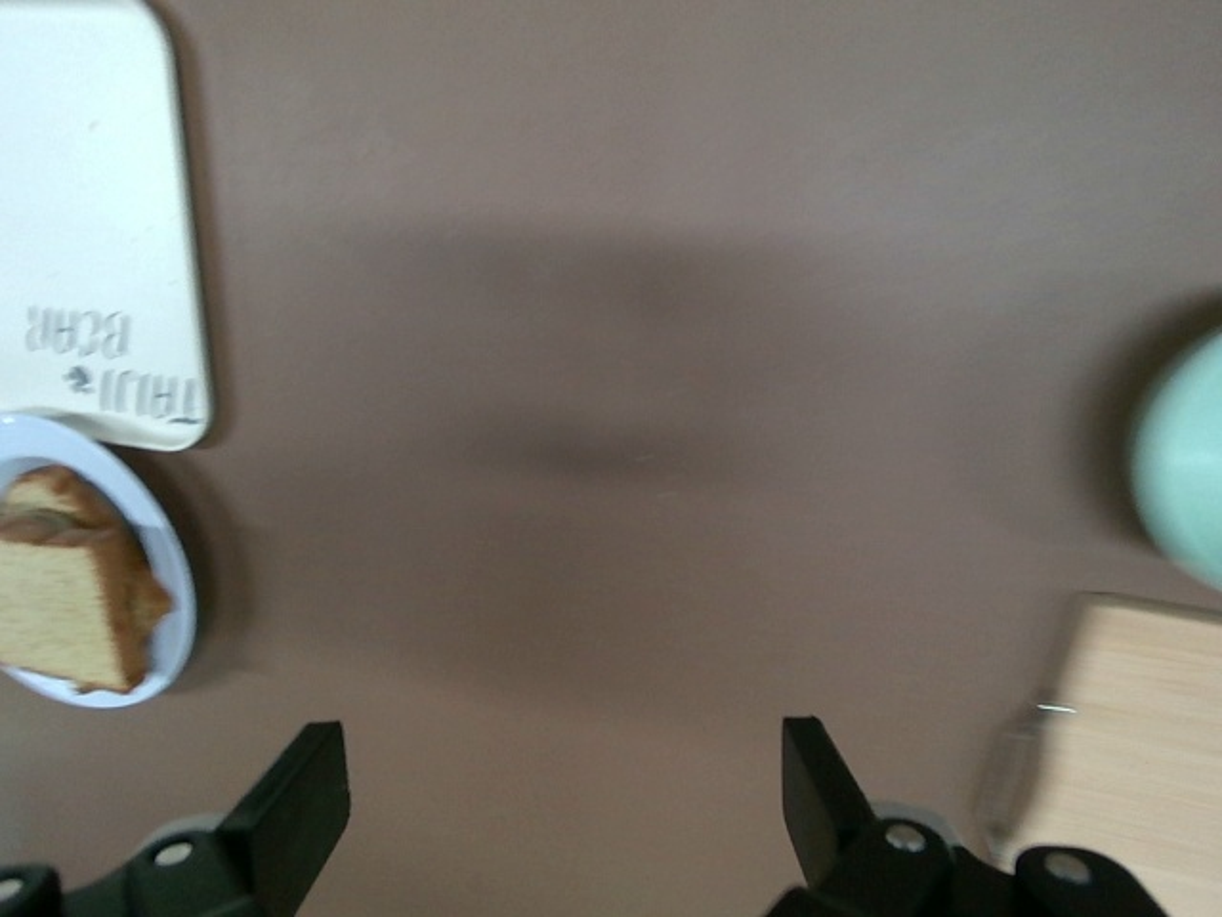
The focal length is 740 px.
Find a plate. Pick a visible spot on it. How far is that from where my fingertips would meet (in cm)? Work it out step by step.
Where the fingertips would meet: pixel (566, 730), depth ≈ 16.4 cm
Plate: pixel (1177, 440), depth ≈ 33.9 cm
Forward = object depth − fingertip depth = 33.9 − 16.4 = 17.5 cm
Right of the fingertips ≈ 27.1 cm
Down from the fingertips ≈ -7.0 cm
Total distance = √(forward² + right² + down²) = √(17.5² + 27.1² + (-7.0)²) = 33.0 cm
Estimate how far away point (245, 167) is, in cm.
42.5
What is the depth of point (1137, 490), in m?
0.363
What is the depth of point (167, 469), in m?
0.502
